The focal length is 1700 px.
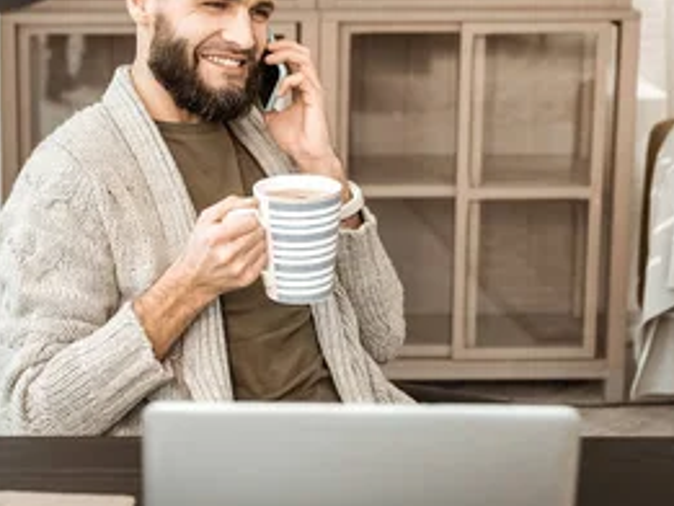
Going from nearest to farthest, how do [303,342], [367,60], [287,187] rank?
[287,187] < [303,342] < [367,60]

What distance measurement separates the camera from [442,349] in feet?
12.8

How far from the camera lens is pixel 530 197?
3.80 metres

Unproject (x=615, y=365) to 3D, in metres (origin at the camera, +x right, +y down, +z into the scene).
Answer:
(0.62, 0.25, 3.88)

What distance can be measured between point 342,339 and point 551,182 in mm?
1736

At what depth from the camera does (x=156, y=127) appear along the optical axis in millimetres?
2151

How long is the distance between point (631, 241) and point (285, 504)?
118 inches

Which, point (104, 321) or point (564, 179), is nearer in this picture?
point (104, 321)

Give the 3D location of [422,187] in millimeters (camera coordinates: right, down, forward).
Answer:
(188, -146, 3792)

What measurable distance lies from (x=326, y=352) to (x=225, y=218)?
332 millimetres

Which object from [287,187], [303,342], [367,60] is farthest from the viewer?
[367,60]

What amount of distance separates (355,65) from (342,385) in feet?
5.66

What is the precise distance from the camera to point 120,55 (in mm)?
3686

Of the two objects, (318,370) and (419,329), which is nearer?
(318,370)

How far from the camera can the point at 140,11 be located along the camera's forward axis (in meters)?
2.17

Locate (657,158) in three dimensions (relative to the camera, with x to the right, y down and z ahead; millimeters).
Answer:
(694, -206, 3768)

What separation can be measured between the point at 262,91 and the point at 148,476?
1.13m

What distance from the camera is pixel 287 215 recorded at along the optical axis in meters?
1.79

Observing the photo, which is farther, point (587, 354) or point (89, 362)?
point (587, 354)

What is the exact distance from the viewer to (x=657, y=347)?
144 inches

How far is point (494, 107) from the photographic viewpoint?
12.4 ft

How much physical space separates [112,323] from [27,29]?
1.84 meters

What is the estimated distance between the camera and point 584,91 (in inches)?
149
